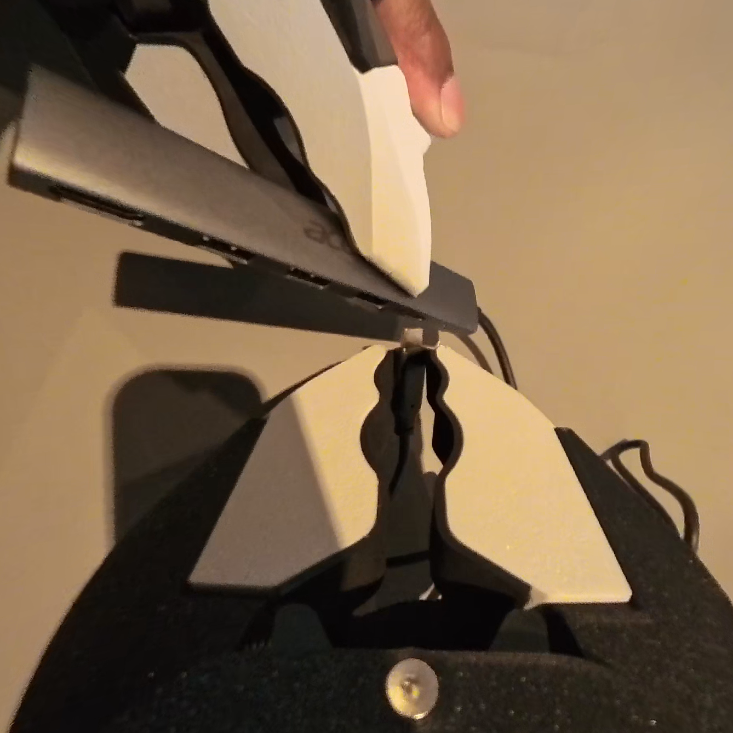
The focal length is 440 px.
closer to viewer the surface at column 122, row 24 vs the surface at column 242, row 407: the surface at column 122, row 24
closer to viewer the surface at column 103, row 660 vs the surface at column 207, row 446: the surface at column 103, row 660
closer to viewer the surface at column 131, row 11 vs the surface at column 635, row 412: the surface at column 131, row 11
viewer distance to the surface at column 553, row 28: 0.26 meters
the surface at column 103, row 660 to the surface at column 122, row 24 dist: 0.14 meters
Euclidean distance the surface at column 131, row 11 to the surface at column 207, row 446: 0.12 meters
